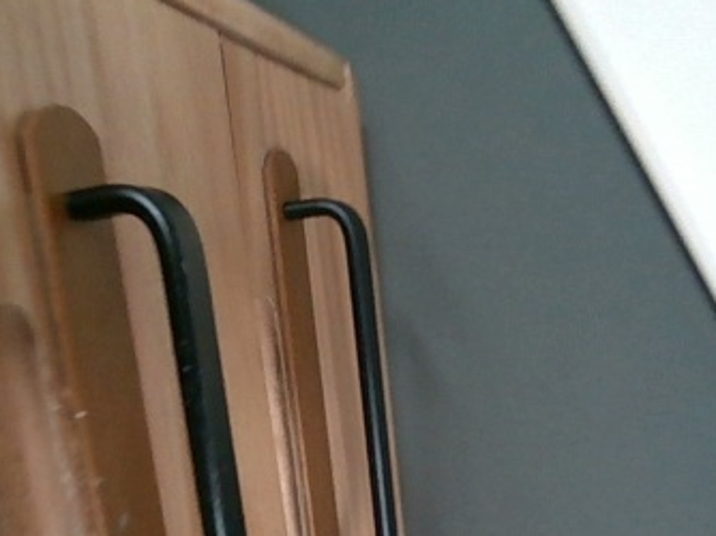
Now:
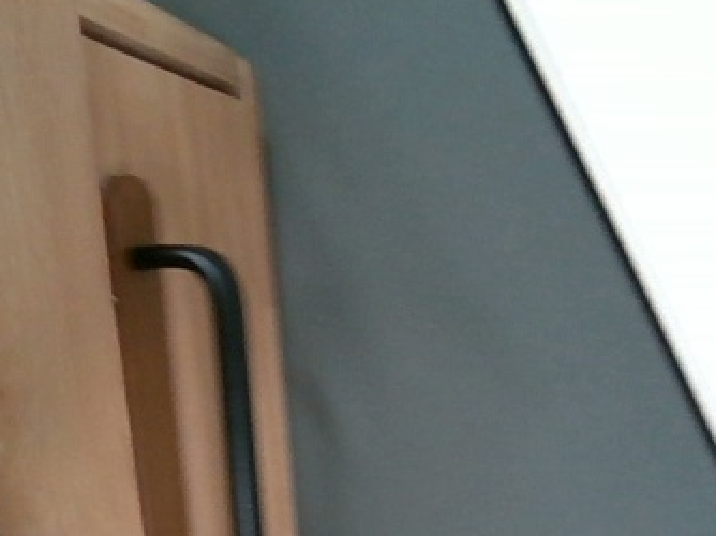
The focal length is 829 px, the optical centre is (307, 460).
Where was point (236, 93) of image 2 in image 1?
[344, 89]
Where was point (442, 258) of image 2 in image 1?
[510, 213]
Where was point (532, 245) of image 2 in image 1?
[583, 197]
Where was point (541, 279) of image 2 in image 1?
[592, 224]
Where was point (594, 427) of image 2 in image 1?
[641, 343]
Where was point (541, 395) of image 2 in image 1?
[596, 319]
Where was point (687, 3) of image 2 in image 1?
out of view
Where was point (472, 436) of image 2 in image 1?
[540, 357]
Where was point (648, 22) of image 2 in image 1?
[669, 12]
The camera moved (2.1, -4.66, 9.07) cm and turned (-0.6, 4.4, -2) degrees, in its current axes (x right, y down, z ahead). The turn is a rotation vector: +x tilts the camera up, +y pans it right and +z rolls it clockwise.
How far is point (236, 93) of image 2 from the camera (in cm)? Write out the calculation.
Match in image 1: (344, 89)
Lens distortion: small
Without the rotation = (344, 89) rotated by (0.6, -4.4, 2) degrees = (293, 79)
Shift in x = 293 − 236 = 57 px
Pixels from centre = 293 − 307 = -14 px
Depth = (focal length × move right − pixels from centre × move ahead) / shift = (829 × 2.1 − (-14) × 9.07) / 57 = (1740.9 − (-126.98)) / 57 = 1867.88 / 57 = 32.8 cm
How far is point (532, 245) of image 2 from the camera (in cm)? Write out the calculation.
Match in image 1: (583, 197)
Lens distortion: small
Without the rotation = (583, 197) rotated by (0.6, -4.4, 2) degrees = (524, 202)
Shift in y = 202 − 245 = -43 px
Pixels from centre = 202 − 460 = -258 px
Depth = (focal length × move down − pixels from centre × move ahead) / shift = (829 × (-4.66) − (-258) × 9.07) / (-43) = (-3863.14 − (-2340.06)) / (-43) = -1523.08 / (-43) = 35.4 cm
